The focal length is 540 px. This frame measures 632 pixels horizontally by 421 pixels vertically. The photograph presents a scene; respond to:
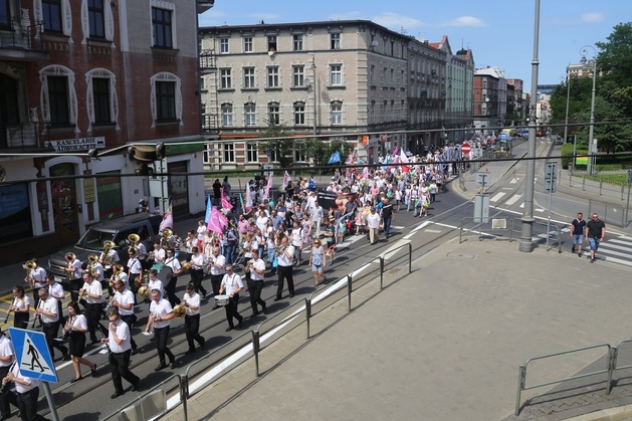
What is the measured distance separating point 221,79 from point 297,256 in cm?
3736

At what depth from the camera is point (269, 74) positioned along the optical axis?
5106 centimetres

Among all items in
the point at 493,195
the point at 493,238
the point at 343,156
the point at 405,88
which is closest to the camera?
the point at 493,238

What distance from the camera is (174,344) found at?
39.2 feet

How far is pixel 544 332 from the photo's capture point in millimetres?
12336

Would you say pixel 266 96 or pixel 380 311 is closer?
pixel 380 311

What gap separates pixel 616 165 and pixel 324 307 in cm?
5034

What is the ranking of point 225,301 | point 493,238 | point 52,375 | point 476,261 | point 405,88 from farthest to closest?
1. point 405,88
2. point 493,238
3. point 476,261
4. point 225,301
5. point 52,375

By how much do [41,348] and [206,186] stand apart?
3719 cm

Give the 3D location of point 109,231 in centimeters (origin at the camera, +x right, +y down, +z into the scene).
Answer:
(-644, 66, 1662)

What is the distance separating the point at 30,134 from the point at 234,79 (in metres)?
33.0

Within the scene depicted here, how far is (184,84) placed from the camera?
92.1 feet

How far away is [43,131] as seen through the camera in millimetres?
20609

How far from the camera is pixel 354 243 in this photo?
21.7m

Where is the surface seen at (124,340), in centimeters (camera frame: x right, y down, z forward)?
(-334, 225, 934)

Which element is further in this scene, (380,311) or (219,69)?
(219,69)

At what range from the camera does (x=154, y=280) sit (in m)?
12.8

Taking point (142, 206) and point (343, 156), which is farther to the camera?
point (343, 156)

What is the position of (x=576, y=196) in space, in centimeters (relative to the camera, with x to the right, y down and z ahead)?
(1708, -94, 3617)

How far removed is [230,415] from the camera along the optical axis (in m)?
8.86

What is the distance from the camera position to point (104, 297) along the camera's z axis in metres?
13.0

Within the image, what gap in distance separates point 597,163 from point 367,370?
53879mm

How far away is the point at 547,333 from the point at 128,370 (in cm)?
890
